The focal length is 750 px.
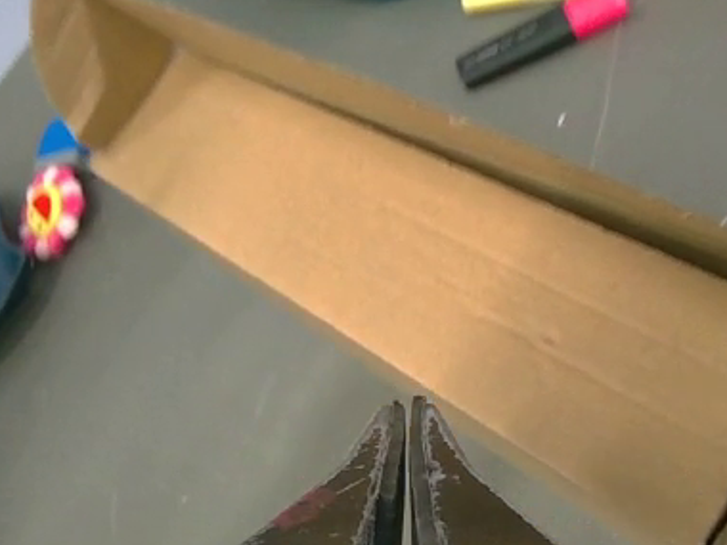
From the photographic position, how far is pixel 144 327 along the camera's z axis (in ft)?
1.652

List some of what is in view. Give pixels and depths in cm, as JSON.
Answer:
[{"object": "box", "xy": [448, 274], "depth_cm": 20.8}]

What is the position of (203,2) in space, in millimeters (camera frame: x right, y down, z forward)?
(-128, -217, 630)

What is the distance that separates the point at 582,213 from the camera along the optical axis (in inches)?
7.56

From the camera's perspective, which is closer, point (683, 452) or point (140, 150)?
point (683, 452)

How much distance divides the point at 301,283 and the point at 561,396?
0.088 m

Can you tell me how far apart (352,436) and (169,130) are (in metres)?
0.194

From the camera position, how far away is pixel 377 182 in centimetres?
23.2

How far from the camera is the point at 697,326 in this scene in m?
0.170

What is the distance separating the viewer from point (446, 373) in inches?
7.73

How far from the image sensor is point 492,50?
1.504 feet

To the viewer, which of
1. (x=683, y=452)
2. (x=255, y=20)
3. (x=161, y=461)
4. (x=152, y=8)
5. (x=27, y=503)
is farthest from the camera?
(x=255, y=20)

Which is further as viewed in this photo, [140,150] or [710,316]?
[140,150]

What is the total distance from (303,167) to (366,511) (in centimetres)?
17.1

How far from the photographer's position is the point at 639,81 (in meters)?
0.420

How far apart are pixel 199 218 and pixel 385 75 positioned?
28.0 centimetres

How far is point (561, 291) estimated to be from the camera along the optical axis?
19.0 centimetres

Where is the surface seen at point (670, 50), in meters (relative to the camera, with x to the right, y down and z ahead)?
(0.175, -0.126, 0.419)
